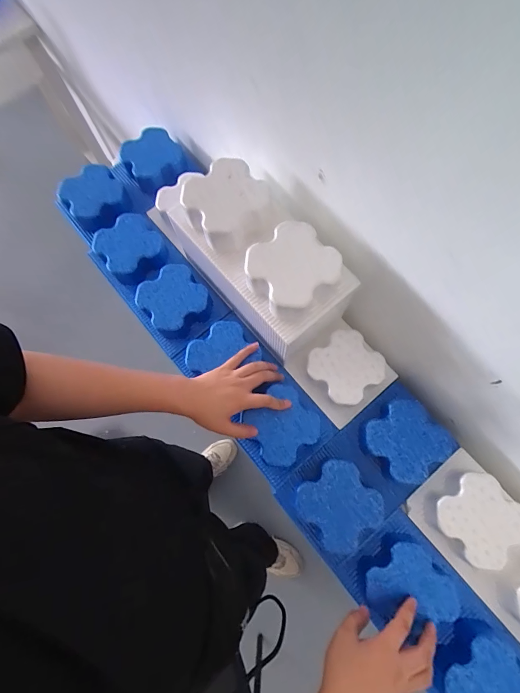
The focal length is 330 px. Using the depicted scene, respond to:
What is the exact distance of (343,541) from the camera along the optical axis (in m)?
0.50

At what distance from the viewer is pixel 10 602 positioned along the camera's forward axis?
0.41 meters

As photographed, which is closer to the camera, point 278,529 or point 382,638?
point 382,638

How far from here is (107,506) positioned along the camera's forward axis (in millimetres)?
490

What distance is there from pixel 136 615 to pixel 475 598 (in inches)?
20.23

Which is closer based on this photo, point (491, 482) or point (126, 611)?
point (126, 611)

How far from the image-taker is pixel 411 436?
1.763 feet

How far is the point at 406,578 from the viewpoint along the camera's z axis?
0.49 metres

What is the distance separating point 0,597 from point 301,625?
1.29 metres

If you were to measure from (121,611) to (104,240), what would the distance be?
0.62 meters

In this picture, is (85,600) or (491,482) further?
(491,482)

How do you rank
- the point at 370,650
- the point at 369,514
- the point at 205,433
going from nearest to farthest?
the point at 370,650 → the point at 369,514 → the point at 205,433

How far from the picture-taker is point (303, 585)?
139.6 cm

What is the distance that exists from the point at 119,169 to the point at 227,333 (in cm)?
44.1

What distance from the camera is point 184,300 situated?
611mm

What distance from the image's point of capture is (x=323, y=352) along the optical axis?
0.58 metres

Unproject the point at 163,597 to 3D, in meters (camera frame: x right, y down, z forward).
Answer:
(-0.133, 0.347, 0.462)

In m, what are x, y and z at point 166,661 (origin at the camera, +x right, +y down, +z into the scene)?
(-0.118, 0.397, 0.420)

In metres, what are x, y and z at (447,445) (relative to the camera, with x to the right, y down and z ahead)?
(0.300, 0.158, 0.531)

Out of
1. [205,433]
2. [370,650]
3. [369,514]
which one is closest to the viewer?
[370,650]

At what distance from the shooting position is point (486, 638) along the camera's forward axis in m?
0.46

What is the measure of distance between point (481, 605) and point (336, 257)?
58.5 cm

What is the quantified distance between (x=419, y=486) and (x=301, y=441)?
8.58 inches
